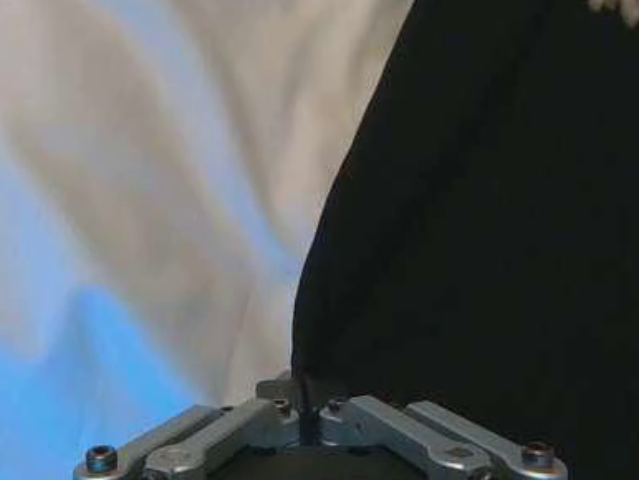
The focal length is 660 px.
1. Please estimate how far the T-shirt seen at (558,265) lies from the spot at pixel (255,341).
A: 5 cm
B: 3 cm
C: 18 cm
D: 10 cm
C
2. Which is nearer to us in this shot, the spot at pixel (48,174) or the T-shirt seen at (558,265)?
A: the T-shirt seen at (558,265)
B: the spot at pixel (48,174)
B
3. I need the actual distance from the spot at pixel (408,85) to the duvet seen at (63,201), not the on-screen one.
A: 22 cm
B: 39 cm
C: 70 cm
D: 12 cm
A
